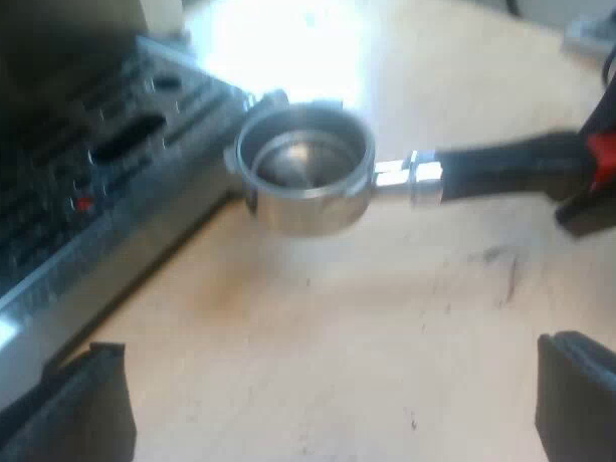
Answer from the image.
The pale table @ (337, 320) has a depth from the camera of 35.2cm.
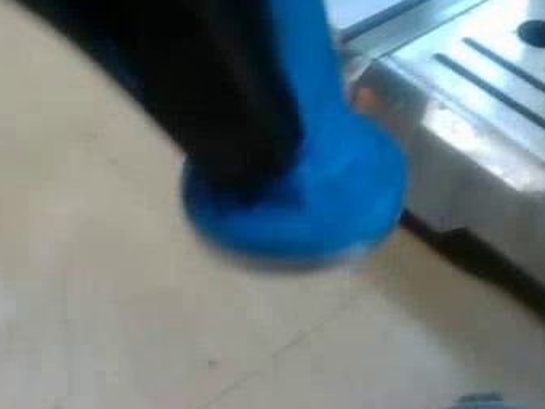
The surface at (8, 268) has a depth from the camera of 38.3cm.
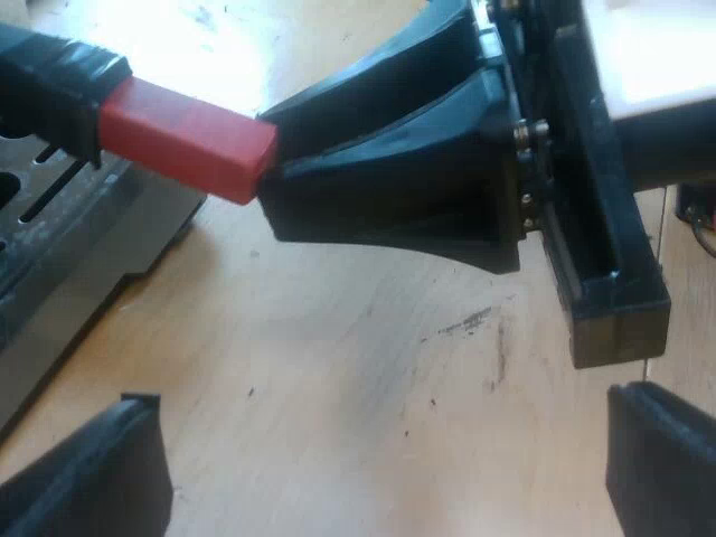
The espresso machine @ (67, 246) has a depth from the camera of 28.1cm.
